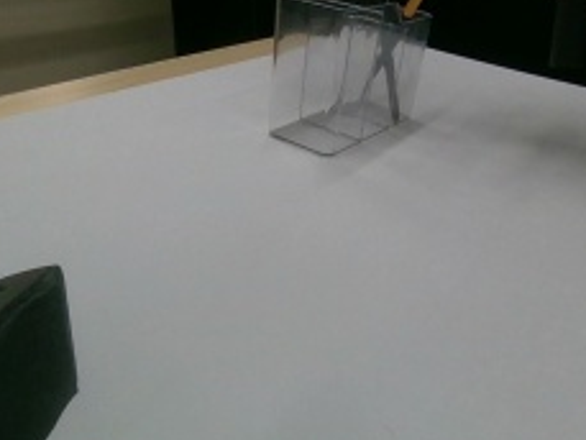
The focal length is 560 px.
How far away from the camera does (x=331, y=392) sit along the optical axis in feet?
0.701

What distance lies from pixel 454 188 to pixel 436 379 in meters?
0.182

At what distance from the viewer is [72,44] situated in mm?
1662

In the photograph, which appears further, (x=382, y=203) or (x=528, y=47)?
(x=528, y=47)

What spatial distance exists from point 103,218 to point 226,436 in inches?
6.25

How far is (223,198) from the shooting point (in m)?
0.336

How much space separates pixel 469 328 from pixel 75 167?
25.4 centimetres

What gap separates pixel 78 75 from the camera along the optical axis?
1.715 m

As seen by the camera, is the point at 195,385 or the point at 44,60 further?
the point at 44,60

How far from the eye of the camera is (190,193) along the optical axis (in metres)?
0.338

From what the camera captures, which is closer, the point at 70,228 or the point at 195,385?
the point at 195,385

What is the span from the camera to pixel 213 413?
20.0 centimetres

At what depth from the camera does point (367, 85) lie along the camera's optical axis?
0.404 m

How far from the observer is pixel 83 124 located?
412mm

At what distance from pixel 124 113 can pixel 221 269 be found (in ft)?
0.706

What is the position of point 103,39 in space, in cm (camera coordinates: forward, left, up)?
(174.2, 58.8, 55.8)

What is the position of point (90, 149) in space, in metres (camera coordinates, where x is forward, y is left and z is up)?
(0.375, 0.136, 0.047)

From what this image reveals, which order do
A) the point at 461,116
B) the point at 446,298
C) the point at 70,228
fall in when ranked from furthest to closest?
the point at 461,116
the point at 70,228
the point at 446,298

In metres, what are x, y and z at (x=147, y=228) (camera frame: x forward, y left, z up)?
(0.301, 0.079, -0.005)

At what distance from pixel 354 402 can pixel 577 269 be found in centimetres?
17.0

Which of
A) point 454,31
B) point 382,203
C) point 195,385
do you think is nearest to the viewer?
point 195,385

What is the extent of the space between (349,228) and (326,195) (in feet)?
0.129

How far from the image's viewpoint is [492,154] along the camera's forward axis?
43.2 cm
